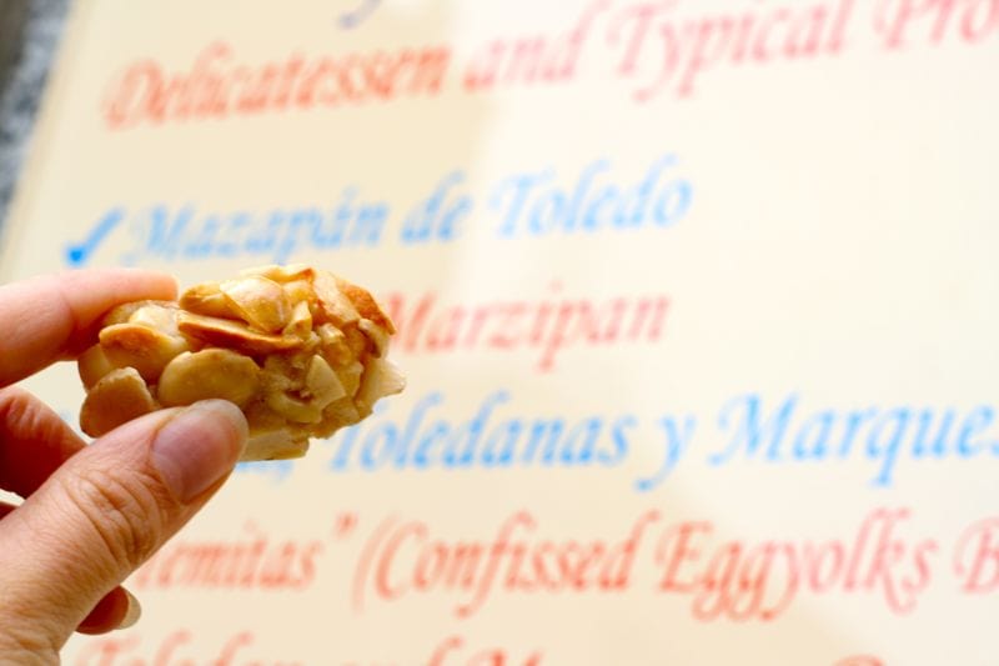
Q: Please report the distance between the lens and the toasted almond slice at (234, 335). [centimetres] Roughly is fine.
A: It's roughly 29 centimetres from the lens.
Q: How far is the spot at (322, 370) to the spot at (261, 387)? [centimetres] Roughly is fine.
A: I get 1 centimetre.
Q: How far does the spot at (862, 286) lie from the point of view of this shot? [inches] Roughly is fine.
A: Maybe 15 inches.
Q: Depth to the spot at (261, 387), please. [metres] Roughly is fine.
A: About 0.30 metres from the camera.
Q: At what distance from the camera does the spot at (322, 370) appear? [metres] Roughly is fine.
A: Looks like 0.29 metres.
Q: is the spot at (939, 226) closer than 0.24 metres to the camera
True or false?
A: False
